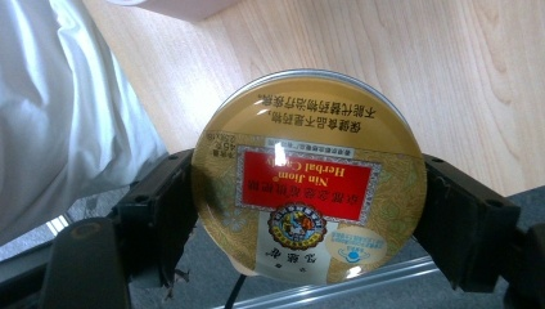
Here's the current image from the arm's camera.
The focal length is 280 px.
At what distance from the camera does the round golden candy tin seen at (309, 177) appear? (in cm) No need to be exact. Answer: 8 centimetres
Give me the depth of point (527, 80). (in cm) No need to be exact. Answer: 27 centimetres
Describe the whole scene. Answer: A round gold tin with a red label reading Nin Jiom Herbal Candy appears upside down between two black gripper fingers. Behind it is a light wood surface, with white fabric at the left and a grey floor below. Part of a pale object shows at the top edge.
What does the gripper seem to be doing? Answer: It seems to be holding a round tin between its two black fingers.
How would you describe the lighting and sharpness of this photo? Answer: Brightly lit, slightly soft, with small glare spots.
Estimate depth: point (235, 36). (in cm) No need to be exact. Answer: 27 centimetres
